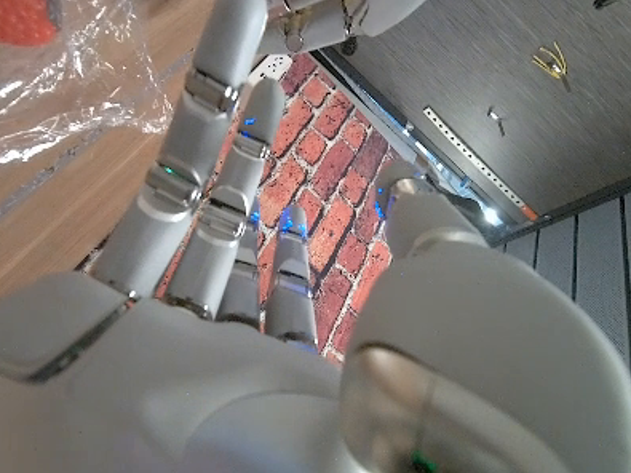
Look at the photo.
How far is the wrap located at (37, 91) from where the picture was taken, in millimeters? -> roughly 211 mm
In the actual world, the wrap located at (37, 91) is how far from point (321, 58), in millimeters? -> roughly 1939 mm
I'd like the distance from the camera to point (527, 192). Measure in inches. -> roughly 84.8 in
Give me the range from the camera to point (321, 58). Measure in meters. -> roughly 1.961 m
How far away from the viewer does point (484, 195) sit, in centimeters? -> roughly 222.6 cm
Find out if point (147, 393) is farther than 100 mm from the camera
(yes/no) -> no
